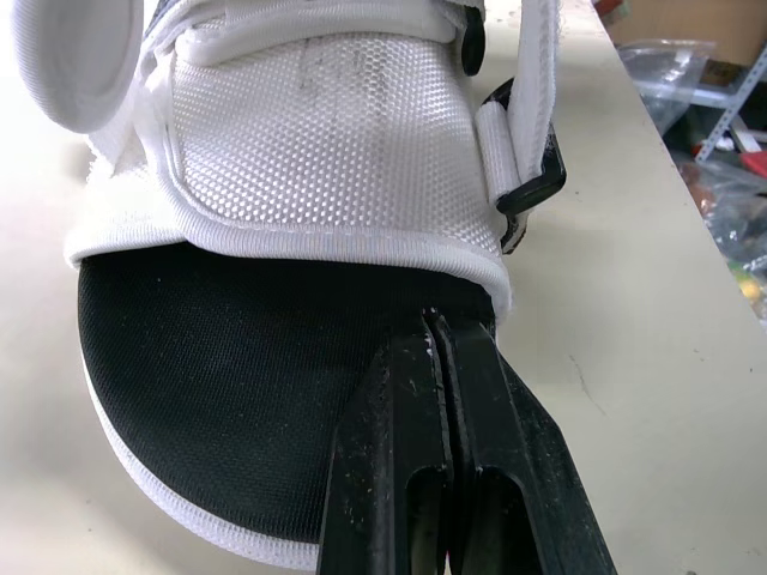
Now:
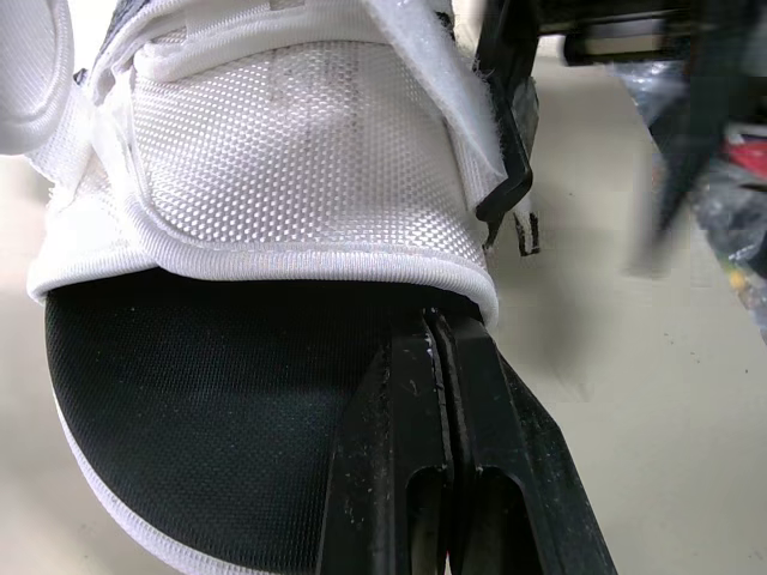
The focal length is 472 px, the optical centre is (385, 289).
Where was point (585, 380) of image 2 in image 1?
[595, 382]
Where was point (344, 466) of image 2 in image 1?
on the gripper
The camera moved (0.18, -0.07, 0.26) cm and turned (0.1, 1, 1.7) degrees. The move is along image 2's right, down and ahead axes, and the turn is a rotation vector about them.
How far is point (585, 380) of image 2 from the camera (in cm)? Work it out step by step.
In image 1: (595, 382)
Lens distortion: small
With the camera's turn undone = (595, 382) rotated by (-0.1, -1, -1.7) degrees = (588, 376)
Shift in y = 376 - 380 = -4 px, too small to triangulate
Depth by eye: about 12.4 cm
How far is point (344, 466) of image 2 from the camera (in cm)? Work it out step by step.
In image 1: it moves with the camera, so can't triangulate
Depth by eye: about 5.8 cm
